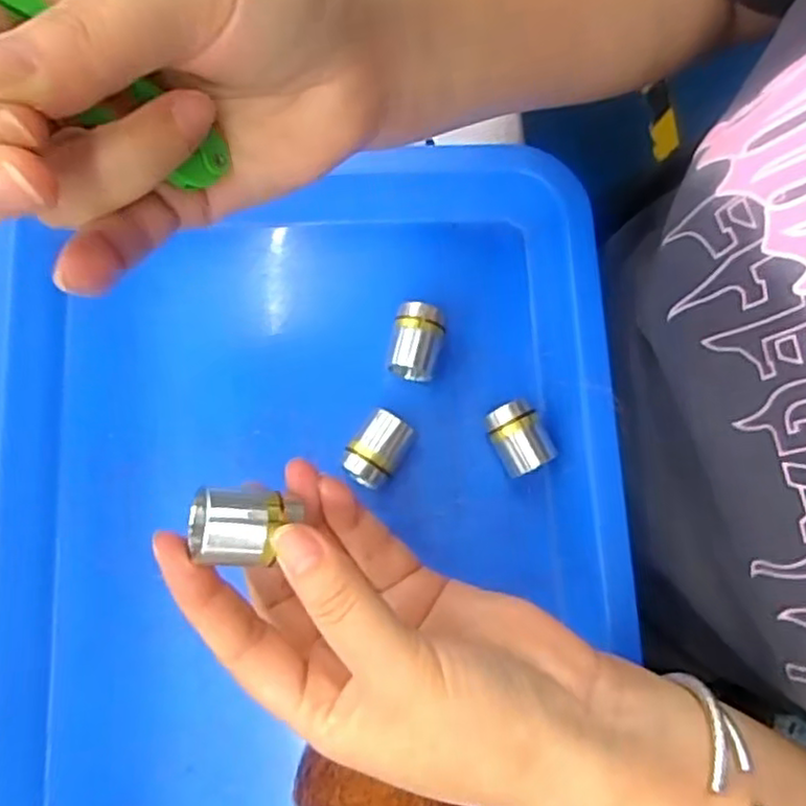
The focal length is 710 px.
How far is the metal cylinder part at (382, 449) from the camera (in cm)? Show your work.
Opposite edges: (403, 419), (353, 480)
Physical span ≈ 3.4 cm
Span in pixels = √((403 - 353)² + (480 - 419)²) = 79 px
Depth = focal length × physical span / span in pixels = 710 × 3.4 / 79 = 30.6 cm
